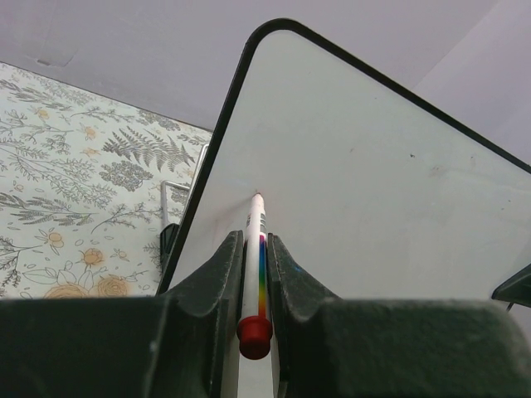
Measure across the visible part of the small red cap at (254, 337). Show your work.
Actual size ≈ 1.1 cm
Edges: (254, 316), (254, 359)
Size in pixels = 359 − 316 = 43 px
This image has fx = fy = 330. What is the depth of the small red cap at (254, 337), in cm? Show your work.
Distance from the camera = focal length × actual size ÷ size in pixels = 330 × 1.1 ÷ 43 = 8.4 cm
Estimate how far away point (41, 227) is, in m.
0.30
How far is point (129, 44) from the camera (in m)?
0.52
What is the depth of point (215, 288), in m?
0.08
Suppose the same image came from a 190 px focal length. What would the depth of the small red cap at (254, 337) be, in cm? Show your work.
Distance from the camera = focal length × actual size ÷ size in pixels = 190 × 1.1 ÷ 43 = 4.9 cm
